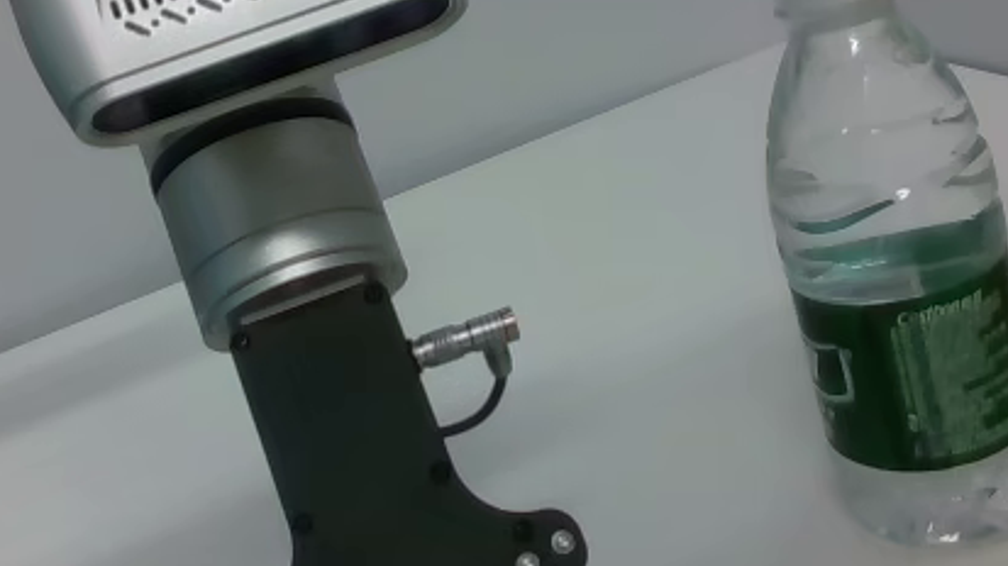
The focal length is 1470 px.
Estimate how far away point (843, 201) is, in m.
0.39
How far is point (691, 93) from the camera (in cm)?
88.1
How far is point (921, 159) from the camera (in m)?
0.38
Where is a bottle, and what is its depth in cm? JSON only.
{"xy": [887, 211], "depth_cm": 38.5}
